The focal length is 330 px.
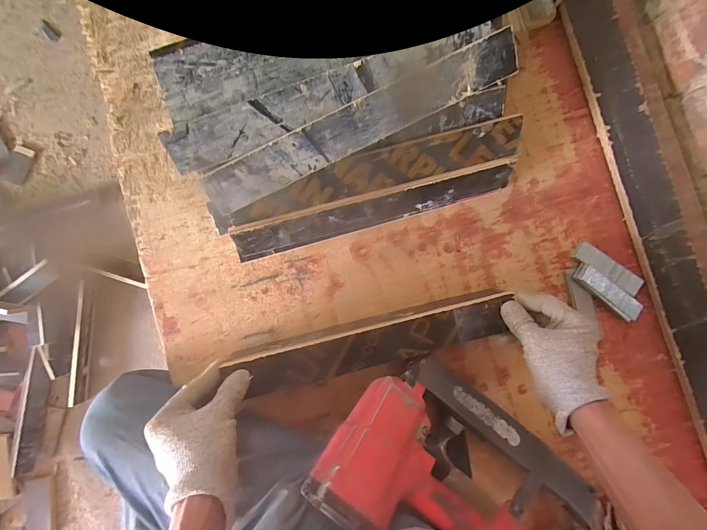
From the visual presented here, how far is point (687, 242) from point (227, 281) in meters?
0.653

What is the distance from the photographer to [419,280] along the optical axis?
47.1 centimetres

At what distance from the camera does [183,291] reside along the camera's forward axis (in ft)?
1.534

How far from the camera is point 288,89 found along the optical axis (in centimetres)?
34.9

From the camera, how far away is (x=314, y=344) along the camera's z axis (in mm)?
405

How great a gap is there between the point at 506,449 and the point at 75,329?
121.1 centimetres

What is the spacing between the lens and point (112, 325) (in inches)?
44.73

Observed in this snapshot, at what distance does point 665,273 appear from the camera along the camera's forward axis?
461mm

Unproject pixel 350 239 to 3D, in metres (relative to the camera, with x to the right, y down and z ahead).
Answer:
(-0.004, -0.036, 0.469)

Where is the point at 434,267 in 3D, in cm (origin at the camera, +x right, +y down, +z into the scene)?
(11.4, 0.3, 47.1)

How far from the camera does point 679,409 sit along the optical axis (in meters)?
0.478

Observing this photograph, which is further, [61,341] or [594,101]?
[61,341]

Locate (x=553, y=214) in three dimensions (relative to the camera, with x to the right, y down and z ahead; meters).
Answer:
(0.285, -0.072, 0.474)

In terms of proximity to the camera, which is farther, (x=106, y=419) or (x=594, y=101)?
(x=594, y=101)

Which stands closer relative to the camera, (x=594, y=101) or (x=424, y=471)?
(x=424, y=471)

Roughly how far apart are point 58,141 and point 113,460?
115.0cm

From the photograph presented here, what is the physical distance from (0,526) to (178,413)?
1.343 m

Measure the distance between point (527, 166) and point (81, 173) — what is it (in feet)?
4.280

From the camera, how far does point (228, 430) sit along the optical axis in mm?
334

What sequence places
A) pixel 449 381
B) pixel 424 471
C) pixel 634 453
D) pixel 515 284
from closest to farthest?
pixel 634 453 → pixel 424 471 → pixel 449 381 → pixel 515 284

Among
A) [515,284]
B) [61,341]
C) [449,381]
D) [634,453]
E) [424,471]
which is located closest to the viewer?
[634,453]

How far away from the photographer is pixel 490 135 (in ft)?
1.311

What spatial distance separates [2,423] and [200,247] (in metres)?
1.169
